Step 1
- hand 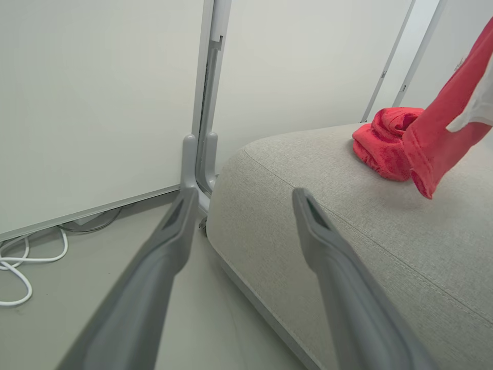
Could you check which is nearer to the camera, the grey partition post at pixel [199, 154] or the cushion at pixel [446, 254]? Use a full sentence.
Depth-wise, of the grey partition post at pixel [199, 154] and the cushion at pixel [446, 254], the nearer is the cushion.

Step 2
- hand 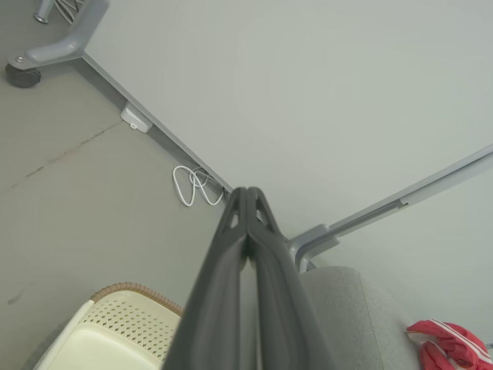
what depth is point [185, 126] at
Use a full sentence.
Seen from the camera, point [185, 126] lies at a depth of 77.4 cm.

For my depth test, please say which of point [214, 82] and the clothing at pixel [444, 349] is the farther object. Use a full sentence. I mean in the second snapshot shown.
Out of point [214, 82] and the clothing at pixel [444, 349], the one further from the camera is point [214, 82].

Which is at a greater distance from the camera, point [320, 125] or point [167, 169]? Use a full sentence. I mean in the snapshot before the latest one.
Between point [320, 125] and point [167, 169], the one lying at greater depth is point [320, 125].

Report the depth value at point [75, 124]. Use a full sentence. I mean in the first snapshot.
The camera is separated from point [75, 124] by 50.7 cm.

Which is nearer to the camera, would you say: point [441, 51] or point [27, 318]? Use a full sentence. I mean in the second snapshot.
Of point [441, 51] and point [27, 318], the one in front from the camera's view is point [27, 318].

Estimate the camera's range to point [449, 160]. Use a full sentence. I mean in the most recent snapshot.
From the look of it, point [449, 160] is 70.8 cm from the camera.

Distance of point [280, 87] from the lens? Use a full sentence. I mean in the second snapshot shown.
The estimated depth of point [280, 87] from the camera is 66.2 cm.

